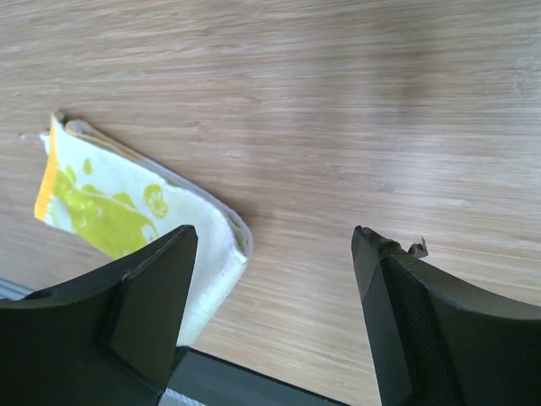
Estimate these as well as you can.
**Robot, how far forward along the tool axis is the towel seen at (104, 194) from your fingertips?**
12.5 cm.

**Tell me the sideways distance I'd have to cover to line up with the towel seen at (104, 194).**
Left: 16.1 cm.

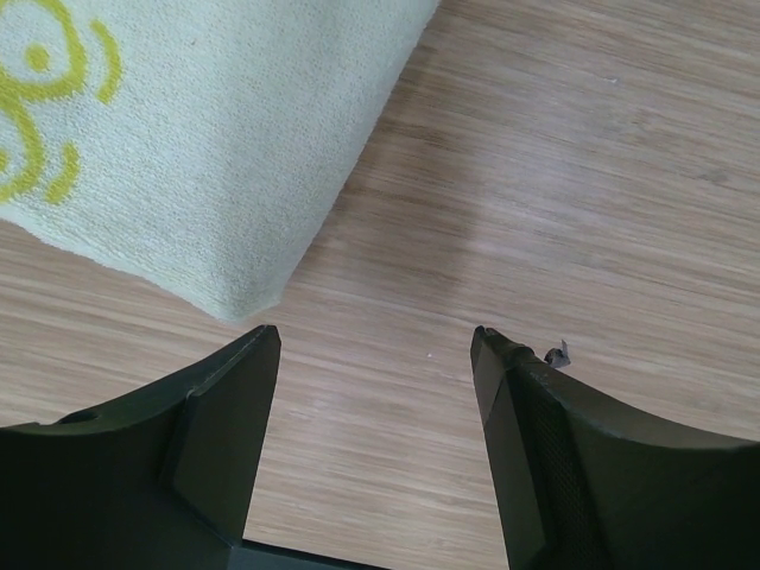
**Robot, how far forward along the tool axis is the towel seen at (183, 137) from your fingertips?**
4.3 cm.

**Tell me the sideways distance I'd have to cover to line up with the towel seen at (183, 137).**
Left: 5.8 cm.

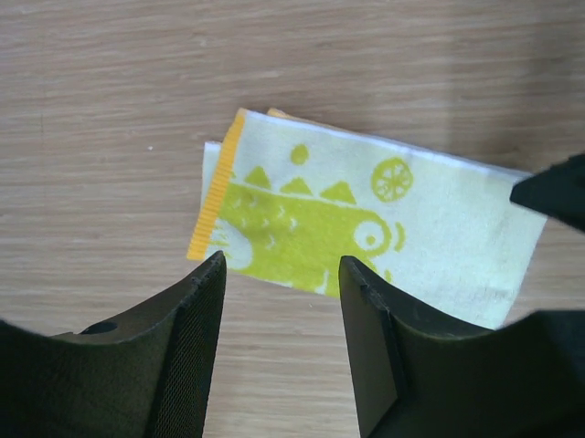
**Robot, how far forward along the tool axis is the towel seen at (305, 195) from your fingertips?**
11.1 cm.

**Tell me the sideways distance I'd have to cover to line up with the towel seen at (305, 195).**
Right: 1.4 cm.

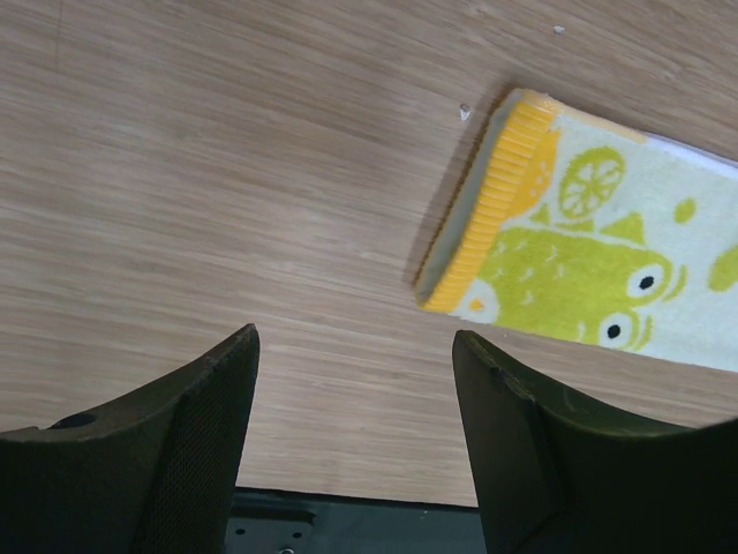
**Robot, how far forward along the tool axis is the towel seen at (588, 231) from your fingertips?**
9.3 cm.

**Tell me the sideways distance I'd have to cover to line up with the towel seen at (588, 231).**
Right: 12.2 cm.

